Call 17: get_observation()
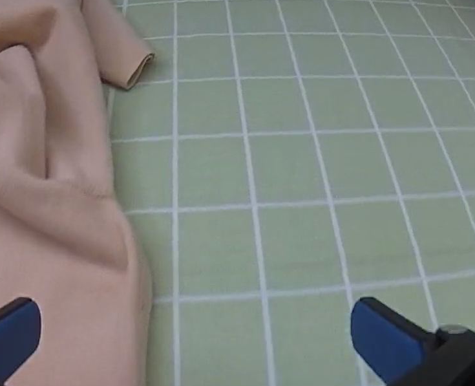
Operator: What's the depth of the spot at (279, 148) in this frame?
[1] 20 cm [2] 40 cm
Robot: 1
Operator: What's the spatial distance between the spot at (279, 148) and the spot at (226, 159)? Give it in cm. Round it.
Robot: 2 cm
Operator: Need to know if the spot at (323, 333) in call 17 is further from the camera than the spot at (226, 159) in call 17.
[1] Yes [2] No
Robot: 2
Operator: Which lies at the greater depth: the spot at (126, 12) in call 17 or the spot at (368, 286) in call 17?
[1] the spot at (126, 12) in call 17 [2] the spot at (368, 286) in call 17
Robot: 1
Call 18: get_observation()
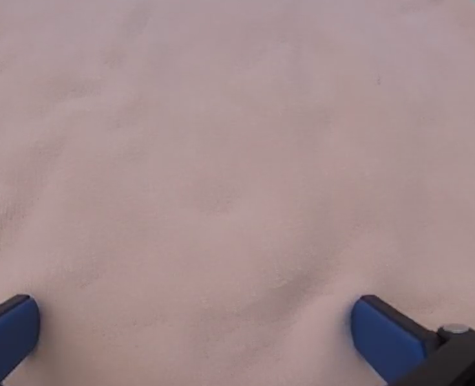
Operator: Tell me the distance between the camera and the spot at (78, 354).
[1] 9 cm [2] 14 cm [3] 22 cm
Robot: 2
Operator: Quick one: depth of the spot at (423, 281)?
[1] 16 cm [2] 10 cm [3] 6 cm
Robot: 1
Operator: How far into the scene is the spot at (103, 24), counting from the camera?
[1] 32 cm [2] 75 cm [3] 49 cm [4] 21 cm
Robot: 4
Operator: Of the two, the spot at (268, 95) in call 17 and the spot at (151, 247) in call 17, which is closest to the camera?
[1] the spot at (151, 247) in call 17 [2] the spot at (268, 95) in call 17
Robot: 1
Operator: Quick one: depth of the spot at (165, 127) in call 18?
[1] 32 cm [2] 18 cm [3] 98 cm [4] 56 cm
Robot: 2
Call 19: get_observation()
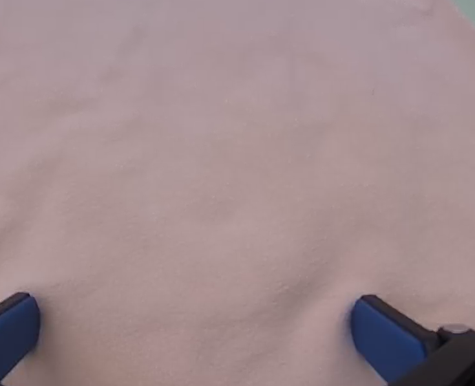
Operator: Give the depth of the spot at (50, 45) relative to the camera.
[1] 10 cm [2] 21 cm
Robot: 2
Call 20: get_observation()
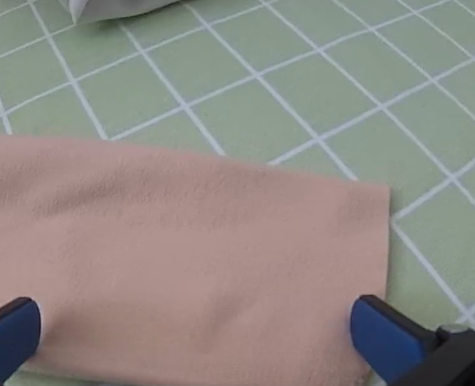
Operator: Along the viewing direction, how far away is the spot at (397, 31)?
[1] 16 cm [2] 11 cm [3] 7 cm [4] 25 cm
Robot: 4
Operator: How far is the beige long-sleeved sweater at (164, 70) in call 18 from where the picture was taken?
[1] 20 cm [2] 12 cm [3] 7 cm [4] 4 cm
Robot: 1
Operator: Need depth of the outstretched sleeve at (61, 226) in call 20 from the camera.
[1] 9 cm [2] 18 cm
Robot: 2
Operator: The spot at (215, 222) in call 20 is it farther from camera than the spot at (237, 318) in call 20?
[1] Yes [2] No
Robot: 1
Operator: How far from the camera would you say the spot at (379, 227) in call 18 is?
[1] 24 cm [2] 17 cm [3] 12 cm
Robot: 2
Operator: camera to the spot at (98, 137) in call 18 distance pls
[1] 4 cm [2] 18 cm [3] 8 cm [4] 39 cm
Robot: 2
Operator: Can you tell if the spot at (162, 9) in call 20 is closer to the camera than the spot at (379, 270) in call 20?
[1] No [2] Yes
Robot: 1
